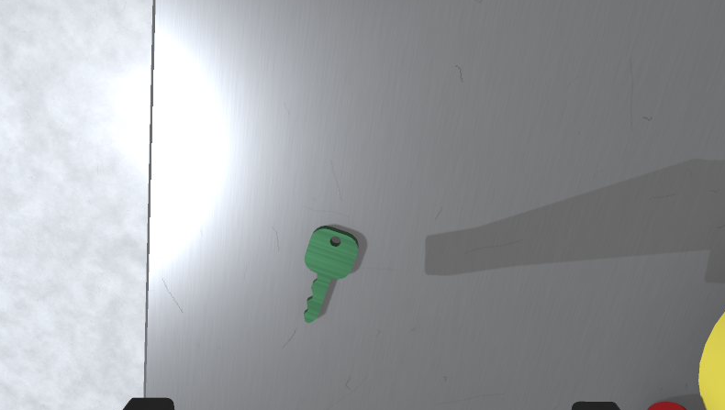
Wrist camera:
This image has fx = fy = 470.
Query: I'm trying to tell which is farther from the camera, the key at pixel (328, 263) or the spot at (29, 2).
Result: The spot at (29, 2).
Query: Seen from the camera, which is farther off, the spot at (407, 52) or the spot at (109, 352)?
Result: The spot at (109, 352).
Query: What's the depth of the spot at (155, 306) in this frame? No need to be exact.
Result: 19 centimetres.
